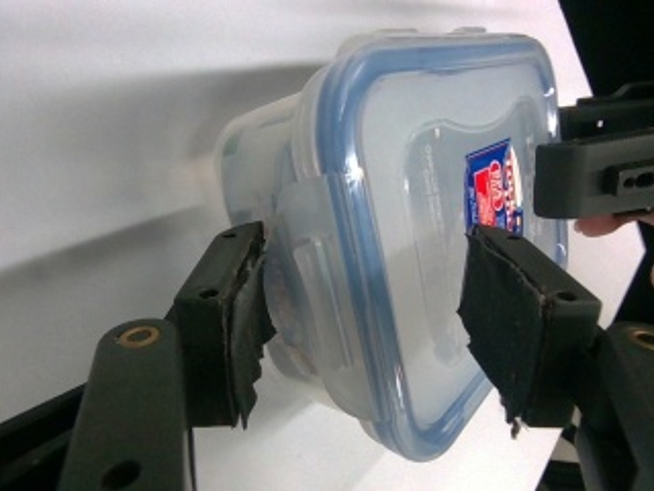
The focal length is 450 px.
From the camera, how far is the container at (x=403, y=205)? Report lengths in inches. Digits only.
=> 3.7
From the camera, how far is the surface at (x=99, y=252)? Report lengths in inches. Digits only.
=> 4.2
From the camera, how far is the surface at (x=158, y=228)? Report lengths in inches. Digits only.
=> 4.6
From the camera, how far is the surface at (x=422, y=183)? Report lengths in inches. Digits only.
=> 3.9
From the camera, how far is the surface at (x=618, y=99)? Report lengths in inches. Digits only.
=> 7.9
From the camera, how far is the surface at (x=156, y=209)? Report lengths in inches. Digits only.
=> 4.7
